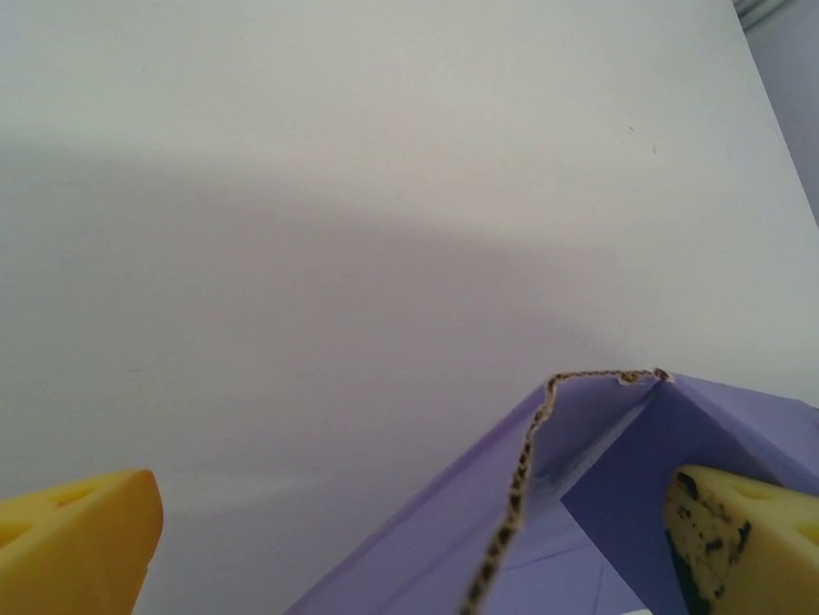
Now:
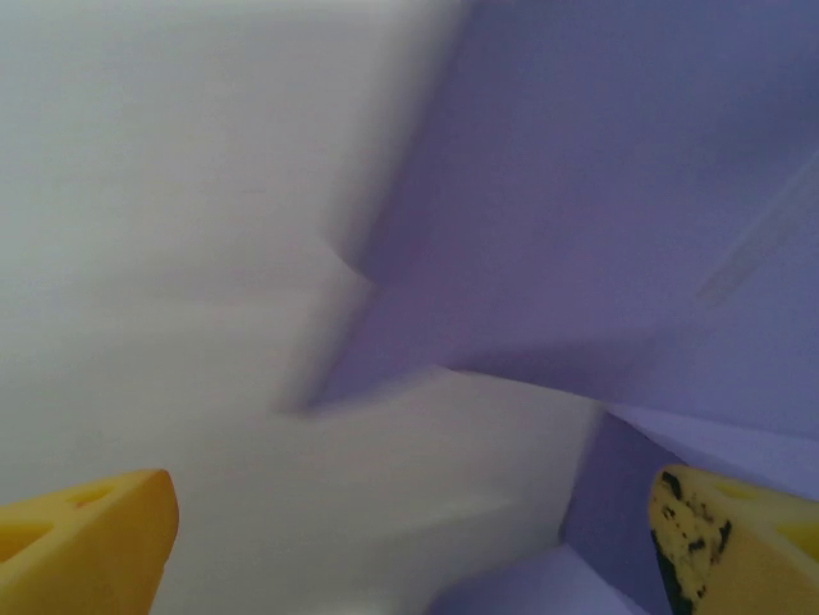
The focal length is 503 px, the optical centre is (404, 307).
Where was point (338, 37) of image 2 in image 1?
[239, 223]
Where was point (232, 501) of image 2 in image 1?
out of view
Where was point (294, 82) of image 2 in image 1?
[191, 265]
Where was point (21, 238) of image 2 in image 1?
out of view
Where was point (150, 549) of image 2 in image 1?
on the gripper
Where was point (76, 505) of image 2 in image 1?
on the gripper
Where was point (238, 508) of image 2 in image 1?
out of view
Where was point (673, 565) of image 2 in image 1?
on the gripper
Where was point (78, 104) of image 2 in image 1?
out of view
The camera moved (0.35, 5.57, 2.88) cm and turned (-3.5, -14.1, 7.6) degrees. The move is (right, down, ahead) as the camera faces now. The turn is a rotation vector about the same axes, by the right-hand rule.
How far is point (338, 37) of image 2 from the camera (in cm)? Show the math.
Same point in image 1: (239, 223)
Lens distortion: small
Corrected for the turn = (239, 223) rotated by (3.5, 14.1, -7.6) degrees = (356, 210)
Parallax in y = 210 - 37 = 173 px
Pixels from centre = 210 - 307 = -97 px
Depth = (focal length × move down - pixels from centre × move ahead) / parallax = (503 × 5.57 - (-97) × 2.88) / 173 = (2801.71 - (-279.36)) / 173 = 3081.07 / 173 = 17.8 cm
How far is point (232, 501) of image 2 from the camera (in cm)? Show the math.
Same point in image 1: out of view, so can't triangulate
Depth by eye ≈ 12.8 cm
